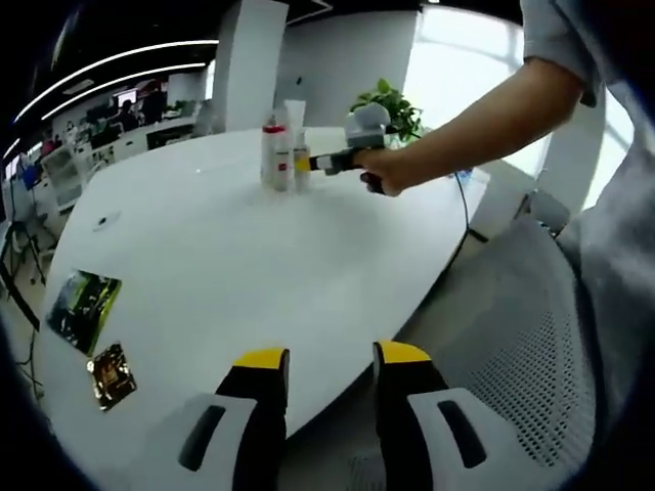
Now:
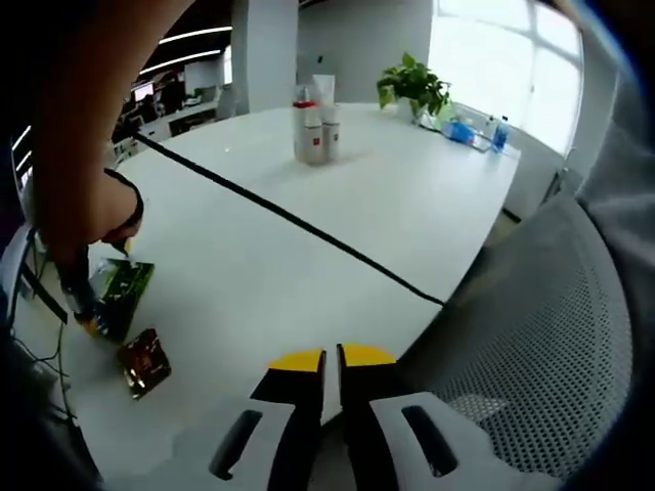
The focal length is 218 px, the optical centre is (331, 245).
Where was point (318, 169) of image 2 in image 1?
[284, 194]
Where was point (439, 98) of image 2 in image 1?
[410, 124]
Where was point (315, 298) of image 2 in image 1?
[274, 322]
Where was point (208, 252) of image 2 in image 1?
[173, 272]
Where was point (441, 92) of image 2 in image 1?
[413, 118]
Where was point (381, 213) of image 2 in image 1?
[342, 239]
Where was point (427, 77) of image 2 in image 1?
[399, 103]
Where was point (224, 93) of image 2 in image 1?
[203, 109]
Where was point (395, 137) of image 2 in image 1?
hidden
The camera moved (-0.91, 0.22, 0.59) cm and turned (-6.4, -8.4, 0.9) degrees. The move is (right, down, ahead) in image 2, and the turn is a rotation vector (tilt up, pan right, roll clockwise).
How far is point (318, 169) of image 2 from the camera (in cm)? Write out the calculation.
In image 1: (284, 194)
Lens distortion: small
Corrected for the turn = (284, 194) rotated by (6.4, 8.4, -0.9) degrees = (315, 169)
Disparity in x = 315 − 318 = -3 px, too small to triangulate
Depth ≈ 40.6 cm
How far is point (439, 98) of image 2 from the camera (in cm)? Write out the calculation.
In image 1: (410, 124)
Lens distortion: too large to triangulate
Depth ≈ 79.5 cm
